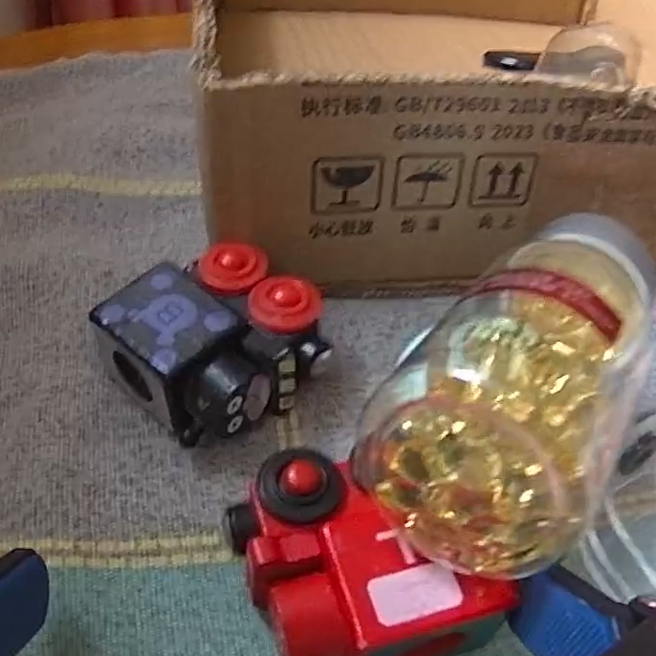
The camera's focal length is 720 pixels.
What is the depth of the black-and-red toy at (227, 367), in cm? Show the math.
Physical span ≈ 4.7 cm
Edge pixels: (183, 267), (253, 425)
Apparent span = √((253 − 183)² + (425 − 267)²) = 173 px
Distance from the camera = focal length × physical span / apparent span = 720 × 4.7 / 173 = 19.6 cm
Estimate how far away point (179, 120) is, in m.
0.294
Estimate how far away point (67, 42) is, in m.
0.375
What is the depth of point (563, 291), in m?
0.128
